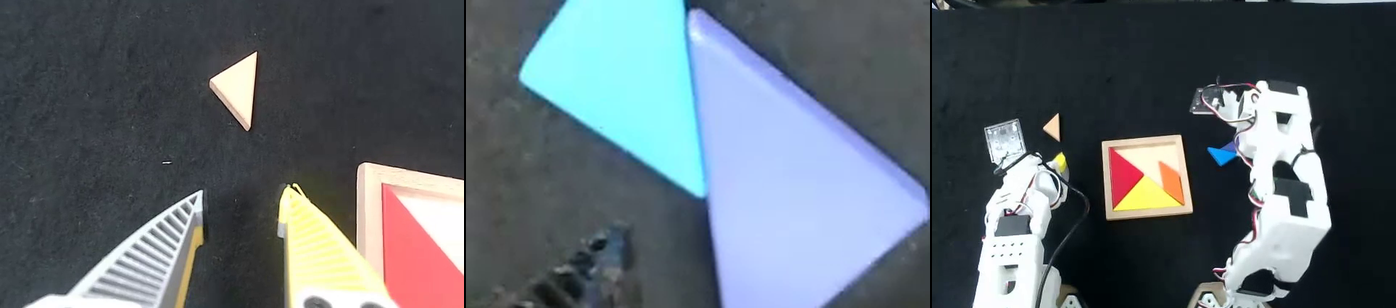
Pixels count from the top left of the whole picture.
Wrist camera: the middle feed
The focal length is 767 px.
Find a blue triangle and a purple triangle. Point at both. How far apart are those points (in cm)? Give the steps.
Blue triangle: pixel (617, 53), depth: about 11.3 cm
Purple triangle: pixel (788, 183), depth: about 12.4 cm
Offset in the image plane: about 3.3 cm
Depth offset = 12.4 - 11.3 = 1.1 cm
Straight-line distance = sqrt(offset in the image plane^2 + depth offset^2) = sqrt(3.3^2 + 1.1^2) = 3.5 cm
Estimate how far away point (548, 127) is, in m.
0.126
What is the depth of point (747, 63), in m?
0.116
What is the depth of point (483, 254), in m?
0.138
